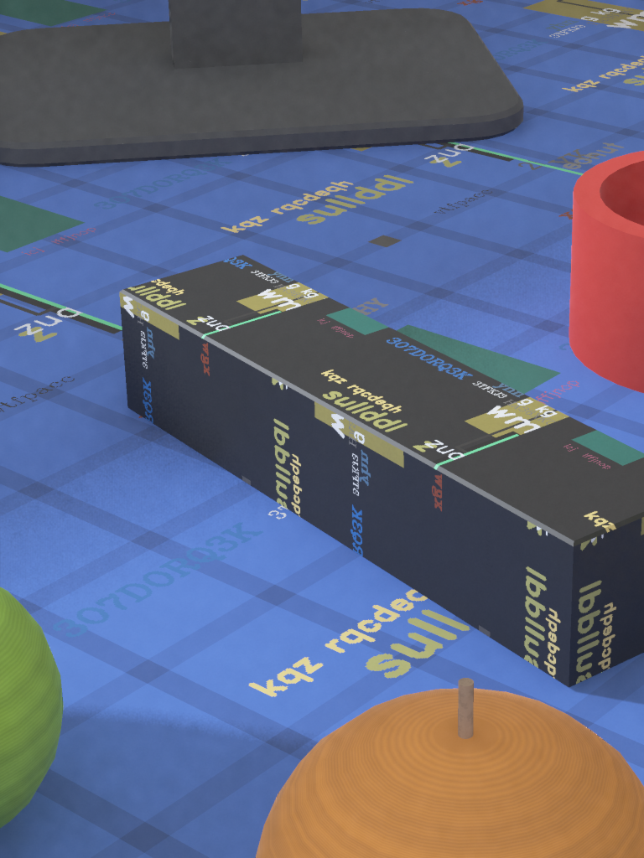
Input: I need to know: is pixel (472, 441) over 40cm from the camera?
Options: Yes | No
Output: Yes
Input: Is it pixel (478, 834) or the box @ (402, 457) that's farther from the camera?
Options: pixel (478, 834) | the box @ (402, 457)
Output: the box @ (402, 457)
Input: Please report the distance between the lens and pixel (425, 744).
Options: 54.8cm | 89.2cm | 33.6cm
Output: 33.6cm
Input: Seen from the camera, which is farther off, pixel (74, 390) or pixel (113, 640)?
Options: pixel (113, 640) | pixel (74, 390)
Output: pixel (74, 390)
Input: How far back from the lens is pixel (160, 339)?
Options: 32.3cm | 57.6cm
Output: 57.6cm
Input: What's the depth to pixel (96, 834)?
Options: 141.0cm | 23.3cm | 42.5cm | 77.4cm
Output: 42.5cm
